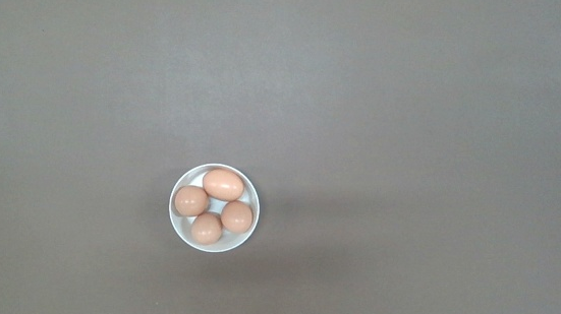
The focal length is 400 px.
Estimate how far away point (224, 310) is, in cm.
59.2
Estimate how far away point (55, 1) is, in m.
0.531
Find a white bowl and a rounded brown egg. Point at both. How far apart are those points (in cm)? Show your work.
White bowl: at (192, 178), depth ≈ 54.4 cm
Rounded brown egg: at (207, 226), depth ≈ 52.5 cm
Difference in the image plane ≈ 6.8 cm
Depth difference = 54.4 − 52.5 = 1.9 cm
Straight-line distance = √(difference in the image plane² + depth difference²) = √(6.8² + 1.9²) = 7.1 cm
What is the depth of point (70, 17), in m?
0.534
